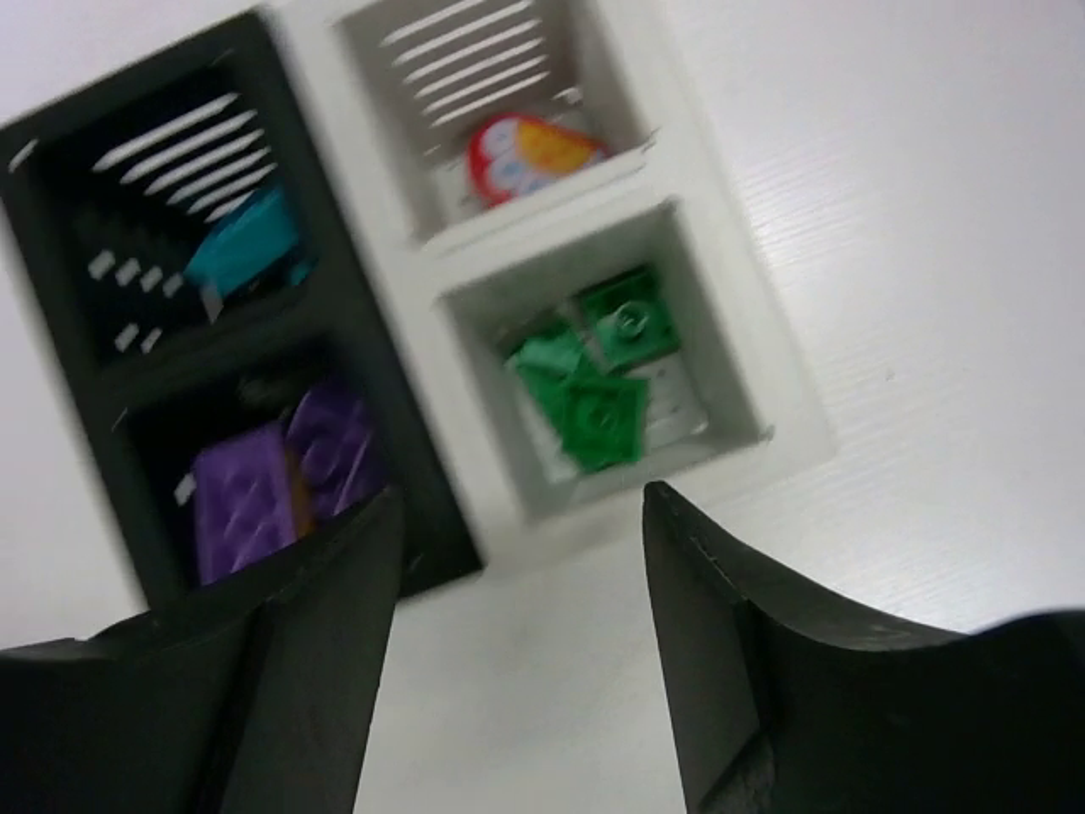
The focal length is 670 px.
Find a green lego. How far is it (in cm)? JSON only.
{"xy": [623, 309], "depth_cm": 28.1}
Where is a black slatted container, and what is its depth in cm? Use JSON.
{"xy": [122, 173], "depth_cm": 23.7}
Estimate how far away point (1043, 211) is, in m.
0.30
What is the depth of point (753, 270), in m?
0.19
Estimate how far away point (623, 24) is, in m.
0.19
